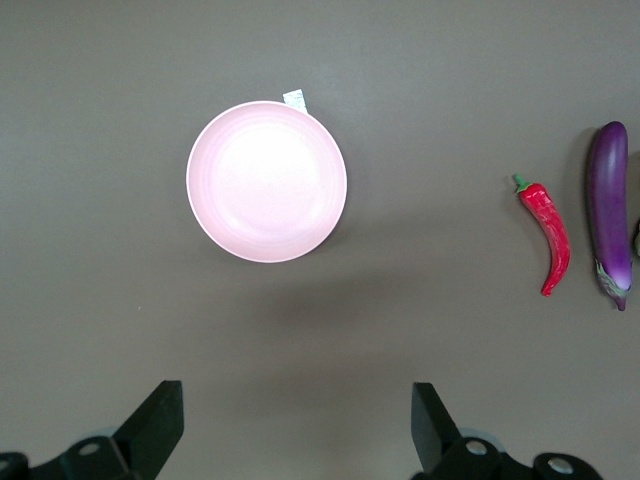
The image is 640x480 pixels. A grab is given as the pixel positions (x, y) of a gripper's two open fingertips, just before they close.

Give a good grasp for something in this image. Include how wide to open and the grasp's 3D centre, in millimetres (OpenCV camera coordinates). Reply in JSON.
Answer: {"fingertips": [[537, 240], [569, 229]], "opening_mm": 43, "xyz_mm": [307, -12, 513]}

